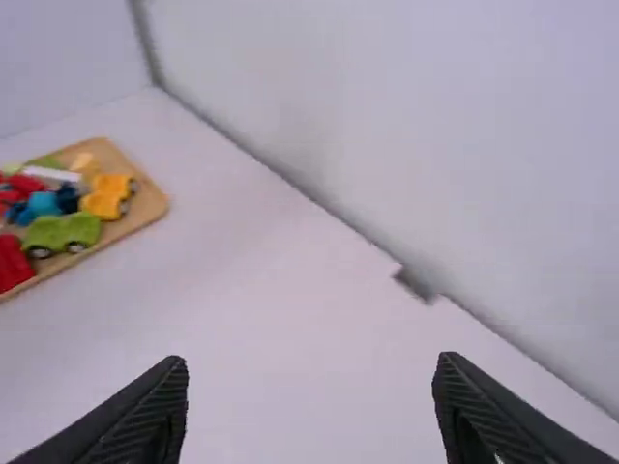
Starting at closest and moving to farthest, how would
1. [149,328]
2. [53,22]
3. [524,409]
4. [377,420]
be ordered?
[524,409]
[377,420]
[149,328]
[53,22]

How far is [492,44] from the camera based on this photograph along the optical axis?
0.339 m

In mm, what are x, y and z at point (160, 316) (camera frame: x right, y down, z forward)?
(-193, 102, 484)

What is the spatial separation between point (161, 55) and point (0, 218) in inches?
18.62

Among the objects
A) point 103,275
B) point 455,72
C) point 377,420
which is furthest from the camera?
point 103,275

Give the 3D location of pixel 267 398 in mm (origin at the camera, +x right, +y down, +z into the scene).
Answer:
(-48, 181, 422)

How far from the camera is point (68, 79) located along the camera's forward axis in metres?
0.748

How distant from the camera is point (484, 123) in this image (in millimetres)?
382

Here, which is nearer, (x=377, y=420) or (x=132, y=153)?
(x=377, y=420)

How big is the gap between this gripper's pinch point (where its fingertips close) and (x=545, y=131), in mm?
352

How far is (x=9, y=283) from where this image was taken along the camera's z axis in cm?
48.2

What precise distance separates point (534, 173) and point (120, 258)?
53.1 centimetres

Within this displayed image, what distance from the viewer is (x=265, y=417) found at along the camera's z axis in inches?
16.08

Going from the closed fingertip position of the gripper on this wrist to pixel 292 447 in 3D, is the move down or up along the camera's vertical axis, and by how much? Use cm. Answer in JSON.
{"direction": "down", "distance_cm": 18.3}

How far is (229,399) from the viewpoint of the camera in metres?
0.419

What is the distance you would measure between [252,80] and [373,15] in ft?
0.910

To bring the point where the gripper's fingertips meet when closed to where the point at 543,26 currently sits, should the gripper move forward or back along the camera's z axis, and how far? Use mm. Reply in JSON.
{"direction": "forward", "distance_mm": 210}

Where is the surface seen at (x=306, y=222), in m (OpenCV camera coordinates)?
(-0.007, -0.022, 0.608)

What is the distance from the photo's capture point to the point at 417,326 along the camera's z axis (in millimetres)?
492

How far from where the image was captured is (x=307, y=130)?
597mm

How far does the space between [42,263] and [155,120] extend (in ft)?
1.260

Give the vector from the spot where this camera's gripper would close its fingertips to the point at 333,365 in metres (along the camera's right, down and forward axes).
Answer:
(0.026, 0.119, 0.356)

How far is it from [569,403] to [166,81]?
3.110 feet

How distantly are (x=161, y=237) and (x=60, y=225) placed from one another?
13.9 centimetres

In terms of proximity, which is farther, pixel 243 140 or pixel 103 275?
pixel 243 140

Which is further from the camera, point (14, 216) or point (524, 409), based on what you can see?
point (14, 216)

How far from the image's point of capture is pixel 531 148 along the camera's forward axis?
0.360 metres
